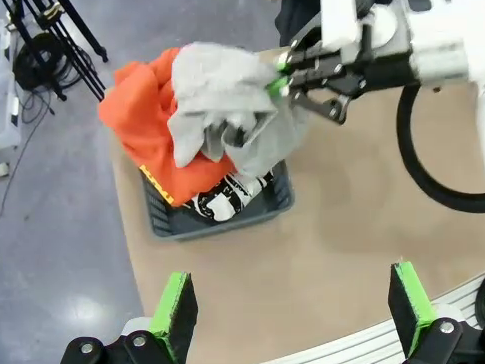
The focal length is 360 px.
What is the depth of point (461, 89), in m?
0.798
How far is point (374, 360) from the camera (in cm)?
71.9
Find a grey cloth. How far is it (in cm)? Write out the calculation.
Pixel: (227, 114)
Opposite edges: (231, 158), (246, 51)
Apparent size = √((246 - 231)² + (158 - 51)²) = 108 px
Physical size ≈ 12.5 cm
Depth = focal length · physical size / apparent size = 360 · 12.5 / 108 = 41.7 cm
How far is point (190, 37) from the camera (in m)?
1.770
